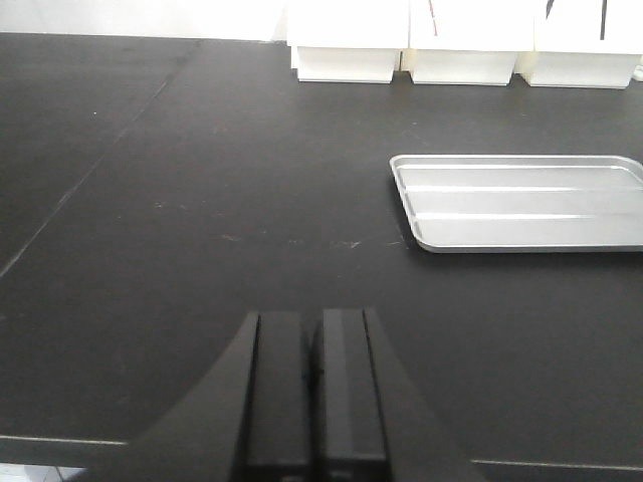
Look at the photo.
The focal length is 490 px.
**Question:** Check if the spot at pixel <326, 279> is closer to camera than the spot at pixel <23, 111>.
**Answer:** Yep

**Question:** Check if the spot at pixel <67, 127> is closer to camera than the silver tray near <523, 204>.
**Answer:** Nope

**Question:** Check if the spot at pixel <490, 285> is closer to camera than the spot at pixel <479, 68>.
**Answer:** Yep

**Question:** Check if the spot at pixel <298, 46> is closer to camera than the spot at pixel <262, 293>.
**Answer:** Nope

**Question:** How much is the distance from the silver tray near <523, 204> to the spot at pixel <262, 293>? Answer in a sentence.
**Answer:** Measured point to point, the silver tray near <523, 204> and the spot at pixel <262, 293> are 9.4 inches apart.

